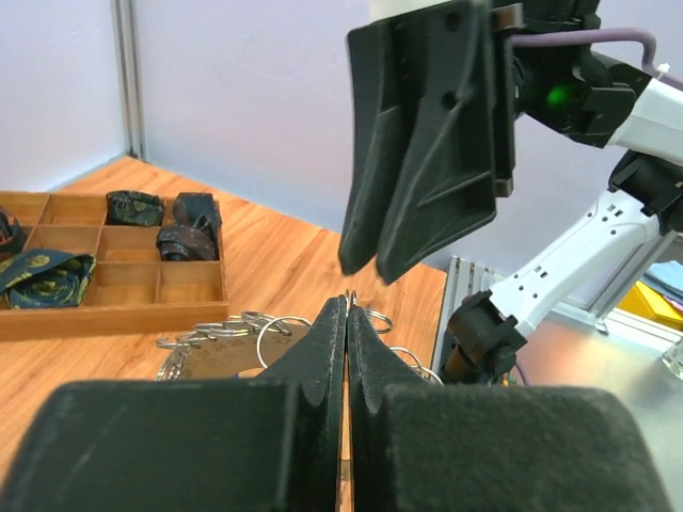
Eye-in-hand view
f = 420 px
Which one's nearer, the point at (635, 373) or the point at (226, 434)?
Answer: point at (226, 434)
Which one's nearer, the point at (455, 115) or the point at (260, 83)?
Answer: point at (455, 115)
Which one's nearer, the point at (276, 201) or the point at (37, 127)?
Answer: point at (37, 127)
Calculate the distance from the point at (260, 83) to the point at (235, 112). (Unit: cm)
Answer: 8.4
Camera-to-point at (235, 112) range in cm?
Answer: 81.6
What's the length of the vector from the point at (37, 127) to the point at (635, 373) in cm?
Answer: 109.6
